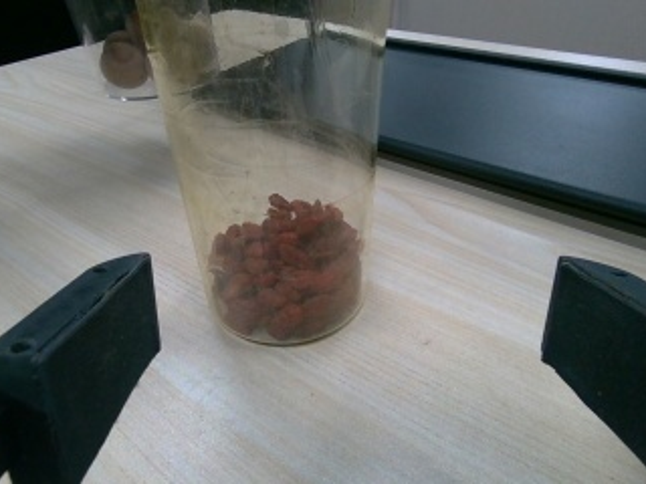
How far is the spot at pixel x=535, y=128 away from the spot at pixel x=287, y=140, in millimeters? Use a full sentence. Between the spot at pixel x=535, y=128 and the spot at pixel x=287, y=140, the distance is 227 millimeters.
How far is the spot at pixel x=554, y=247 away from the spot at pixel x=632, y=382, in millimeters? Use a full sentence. Between the spot at pixel x=554, y=247 and the spot at pixel x=632, y=382, the distance is 142 millimeters.
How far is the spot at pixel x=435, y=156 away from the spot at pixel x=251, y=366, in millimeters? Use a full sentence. Between the spot at pixel x=435, y=156 and the spot at pixel x=251, y=366, the distance is 157 millimeters.
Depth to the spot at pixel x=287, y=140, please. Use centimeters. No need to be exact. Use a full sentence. The spot at pixel x=287, y=140 is at a depth of 11 centimeters.
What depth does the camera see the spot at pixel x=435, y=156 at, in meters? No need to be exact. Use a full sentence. The estimated depth of the spot at pixel x=435, y=156 from the camera is 0.25 meters.
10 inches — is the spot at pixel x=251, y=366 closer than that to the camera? yes
